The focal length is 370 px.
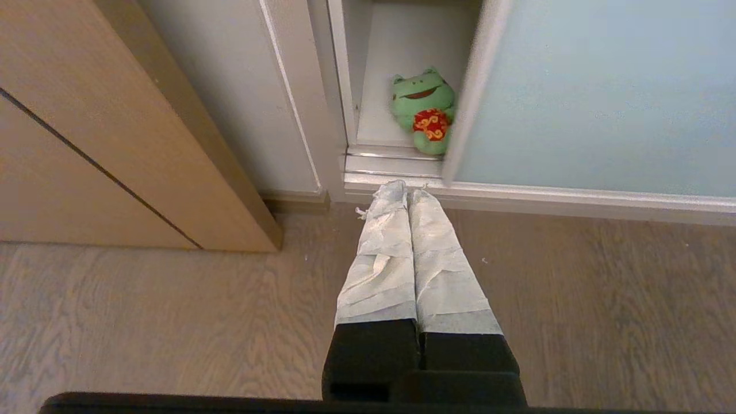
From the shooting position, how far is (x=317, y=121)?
1.809 feet

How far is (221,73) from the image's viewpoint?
453 millimetres

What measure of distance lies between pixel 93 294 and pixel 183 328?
0.205 metres

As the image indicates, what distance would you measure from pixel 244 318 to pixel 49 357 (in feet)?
1.193

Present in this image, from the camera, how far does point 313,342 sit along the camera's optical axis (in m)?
0.690

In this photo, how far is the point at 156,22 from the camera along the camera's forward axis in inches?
15.21

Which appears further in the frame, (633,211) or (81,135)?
(633,211)

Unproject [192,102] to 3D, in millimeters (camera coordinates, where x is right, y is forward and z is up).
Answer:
(-179, 379, 110)

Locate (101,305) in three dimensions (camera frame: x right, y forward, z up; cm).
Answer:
(-52.4, 72.4, -18.6)

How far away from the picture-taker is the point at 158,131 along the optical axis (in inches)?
14.87

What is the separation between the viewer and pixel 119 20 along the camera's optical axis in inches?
10.70

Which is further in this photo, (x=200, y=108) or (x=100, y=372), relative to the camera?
(x=100, y=372)

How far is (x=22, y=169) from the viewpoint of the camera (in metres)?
0.467

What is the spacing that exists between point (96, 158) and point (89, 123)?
2.93 inches

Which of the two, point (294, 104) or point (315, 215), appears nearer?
point (294, 104)

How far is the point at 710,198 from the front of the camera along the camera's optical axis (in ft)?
2.391

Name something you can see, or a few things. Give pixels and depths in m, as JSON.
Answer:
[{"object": "green frog plush", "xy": [423, 108], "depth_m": 0.723}, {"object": "wood floor", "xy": [173, 322], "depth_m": 0.710}]

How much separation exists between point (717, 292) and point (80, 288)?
1.245m
